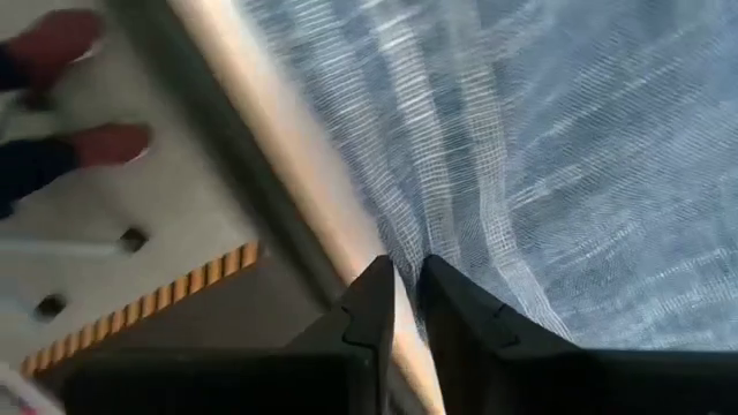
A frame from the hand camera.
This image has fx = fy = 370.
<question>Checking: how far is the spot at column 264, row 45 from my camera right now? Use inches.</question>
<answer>3.5 inches.</answer>
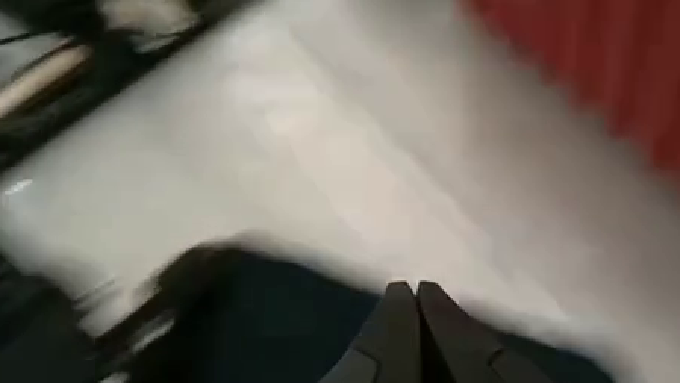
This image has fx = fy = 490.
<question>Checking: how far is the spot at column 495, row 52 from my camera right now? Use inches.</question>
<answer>15.7 inches.</answer>
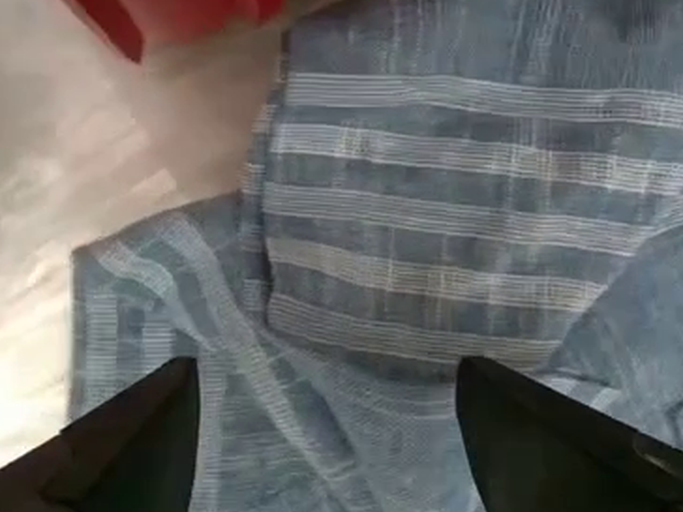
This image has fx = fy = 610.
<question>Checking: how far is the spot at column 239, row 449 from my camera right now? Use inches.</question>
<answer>6.7 inches.</answer>
